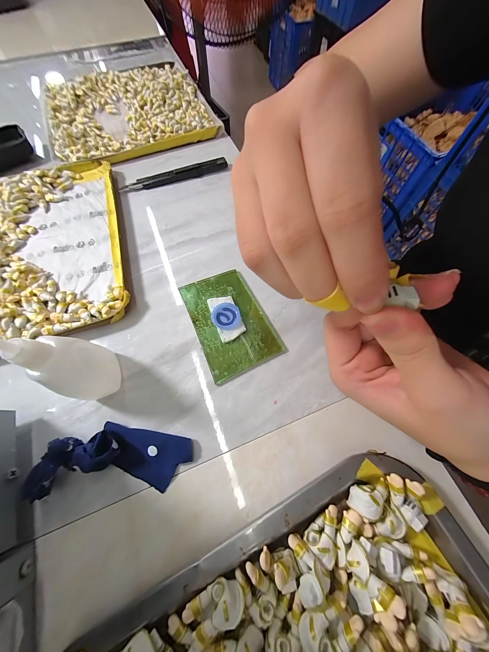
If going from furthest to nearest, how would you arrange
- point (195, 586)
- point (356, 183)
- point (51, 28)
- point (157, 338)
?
point (51, 28), point (157, 338), point (195, 586), point (356, 183)

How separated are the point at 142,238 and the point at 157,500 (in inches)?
10.08

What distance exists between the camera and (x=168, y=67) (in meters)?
0.377

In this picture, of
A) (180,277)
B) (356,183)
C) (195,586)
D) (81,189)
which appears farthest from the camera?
(81,189)

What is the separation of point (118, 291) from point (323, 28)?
221.5cm

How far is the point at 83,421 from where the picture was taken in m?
0.177

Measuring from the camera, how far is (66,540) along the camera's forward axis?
0.148m

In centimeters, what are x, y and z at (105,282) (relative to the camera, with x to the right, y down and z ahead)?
(-14.8, -4.6, 22.7)

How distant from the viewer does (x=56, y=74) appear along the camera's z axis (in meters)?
0.410

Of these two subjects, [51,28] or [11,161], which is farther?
[51,28]

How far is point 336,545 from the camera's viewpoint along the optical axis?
0.444ft

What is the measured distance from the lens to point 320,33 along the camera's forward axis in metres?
1.349

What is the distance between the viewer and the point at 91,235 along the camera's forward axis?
25.1cm

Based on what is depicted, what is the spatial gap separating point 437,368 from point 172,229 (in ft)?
0.892

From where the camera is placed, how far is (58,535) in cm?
15.0

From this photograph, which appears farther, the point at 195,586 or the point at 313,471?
the point at 313,471

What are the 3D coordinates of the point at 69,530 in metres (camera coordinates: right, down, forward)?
(-0.122, 0.143, 0.150)

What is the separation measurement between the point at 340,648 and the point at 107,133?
22.19 inches

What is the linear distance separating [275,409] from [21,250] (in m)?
0.325

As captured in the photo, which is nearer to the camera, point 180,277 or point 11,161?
point 180,277

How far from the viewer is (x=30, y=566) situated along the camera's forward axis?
139 mm

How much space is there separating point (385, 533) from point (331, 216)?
0.191 metres

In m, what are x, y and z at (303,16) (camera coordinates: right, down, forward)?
(0.377, -1.980, 1.375)
